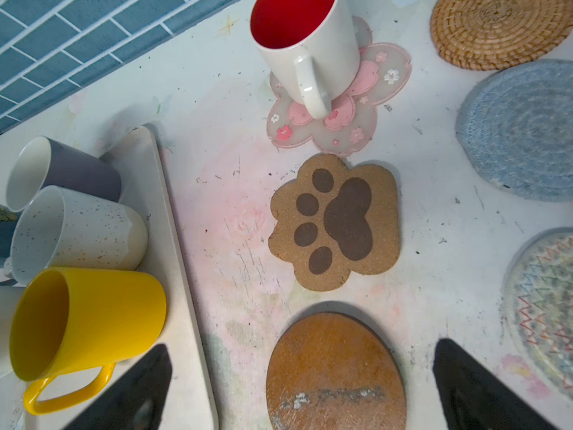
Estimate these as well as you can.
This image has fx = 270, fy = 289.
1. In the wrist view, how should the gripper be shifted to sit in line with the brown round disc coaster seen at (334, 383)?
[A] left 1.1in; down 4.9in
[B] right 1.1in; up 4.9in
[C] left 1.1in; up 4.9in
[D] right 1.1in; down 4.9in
[D]
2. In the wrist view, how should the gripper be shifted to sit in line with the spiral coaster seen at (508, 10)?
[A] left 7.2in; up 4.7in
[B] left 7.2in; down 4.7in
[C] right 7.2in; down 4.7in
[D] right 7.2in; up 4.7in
[D]
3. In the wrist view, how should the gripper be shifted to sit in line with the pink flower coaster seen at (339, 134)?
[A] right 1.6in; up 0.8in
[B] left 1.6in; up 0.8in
[A]
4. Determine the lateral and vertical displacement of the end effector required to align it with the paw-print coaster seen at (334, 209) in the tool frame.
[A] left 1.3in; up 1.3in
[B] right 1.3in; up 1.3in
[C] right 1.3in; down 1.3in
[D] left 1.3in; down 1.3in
[C]
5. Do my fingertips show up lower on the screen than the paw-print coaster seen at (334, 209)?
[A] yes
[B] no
[A]
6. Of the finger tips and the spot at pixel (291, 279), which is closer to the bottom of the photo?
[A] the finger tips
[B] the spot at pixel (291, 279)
[A]
